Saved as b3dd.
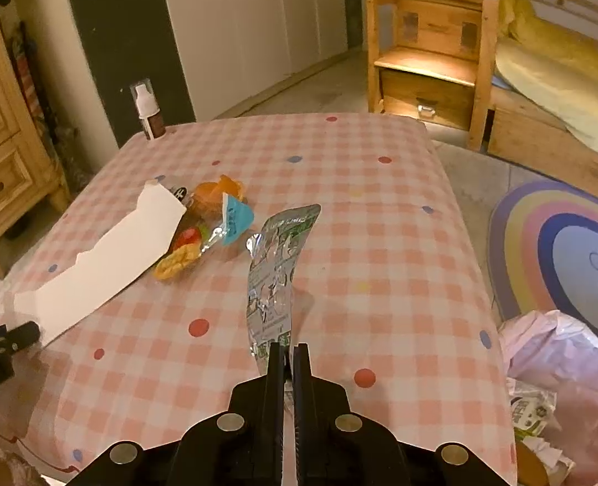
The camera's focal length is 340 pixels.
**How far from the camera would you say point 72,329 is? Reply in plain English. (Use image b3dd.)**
Estimated at 22.8cm.

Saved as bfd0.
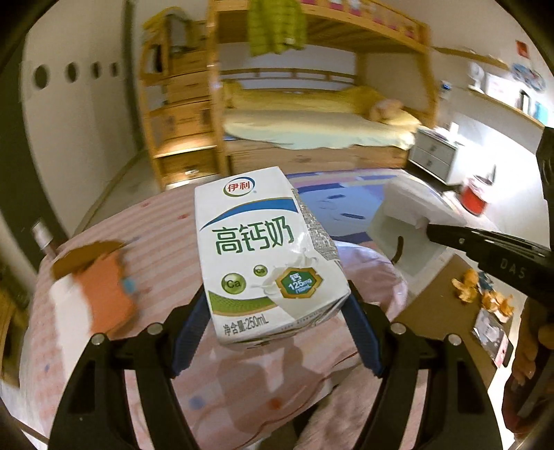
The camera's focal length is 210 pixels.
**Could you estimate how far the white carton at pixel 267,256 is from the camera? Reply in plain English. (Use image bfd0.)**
Around 10.2cm.

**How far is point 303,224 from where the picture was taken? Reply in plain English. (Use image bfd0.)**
The depth is 11.6cm.

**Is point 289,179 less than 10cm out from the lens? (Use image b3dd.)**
nope

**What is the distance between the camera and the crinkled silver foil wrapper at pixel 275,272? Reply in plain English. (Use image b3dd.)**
13.9cm.

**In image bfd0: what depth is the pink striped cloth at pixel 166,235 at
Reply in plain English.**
About 32.2cm.

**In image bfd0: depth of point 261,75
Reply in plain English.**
The depth is 203.8cm.

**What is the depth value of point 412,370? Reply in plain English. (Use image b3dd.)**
I'd say 18.7cm.

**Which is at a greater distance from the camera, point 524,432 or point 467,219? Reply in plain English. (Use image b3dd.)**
Point 467,219 is further.

